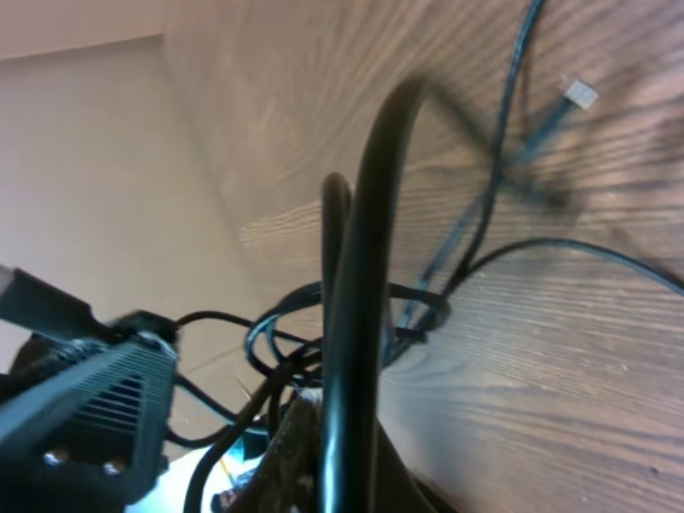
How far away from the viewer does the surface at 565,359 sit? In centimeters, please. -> 27
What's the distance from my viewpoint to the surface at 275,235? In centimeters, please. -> 69
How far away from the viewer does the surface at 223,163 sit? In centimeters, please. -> 80
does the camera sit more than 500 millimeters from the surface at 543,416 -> no
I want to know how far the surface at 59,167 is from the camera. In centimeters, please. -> 83
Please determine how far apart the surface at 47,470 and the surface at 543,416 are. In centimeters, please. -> 28
